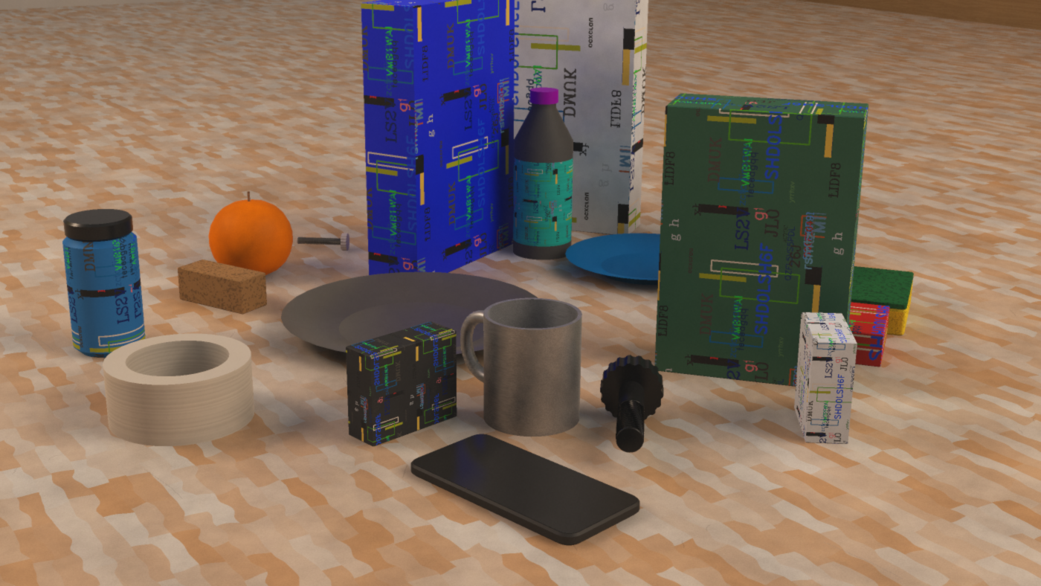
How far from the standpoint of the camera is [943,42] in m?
3.187

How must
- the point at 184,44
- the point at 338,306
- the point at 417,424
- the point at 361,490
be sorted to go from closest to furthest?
the point at 361,490, the point at 417,424, the point at 338,306, the point at 184,44

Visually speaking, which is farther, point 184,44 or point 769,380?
point 184,44

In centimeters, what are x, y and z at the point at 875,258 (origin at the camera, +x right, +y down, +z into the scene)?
(38.5, -3.7, 143.1)

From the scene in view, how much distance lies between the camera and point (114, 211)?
1.130m

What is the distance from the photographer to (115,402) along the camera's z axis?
3.161 feet

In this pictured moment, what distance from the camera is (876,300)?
119.2 centimetres

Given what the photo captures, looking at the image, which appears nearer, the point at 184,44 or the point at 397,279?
the point at 397,279

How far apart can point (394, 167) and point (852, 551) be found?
64.7 centimetres

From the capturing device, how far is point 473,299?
1.259 metres

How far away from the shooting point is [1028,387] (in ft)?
3.545

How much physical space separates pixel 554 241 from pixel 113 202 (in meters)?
0.589

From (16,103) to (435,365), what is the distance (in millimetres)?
1589

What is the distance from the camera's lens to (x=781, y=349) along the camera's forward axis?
3.513ft

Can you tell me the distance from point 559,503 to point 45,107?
169.8cm

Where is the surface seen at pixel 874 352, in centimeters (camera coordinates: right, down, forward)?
(30.0, 5.0, 111.7)

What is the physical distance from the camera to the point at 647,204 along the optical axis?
1.648 meters

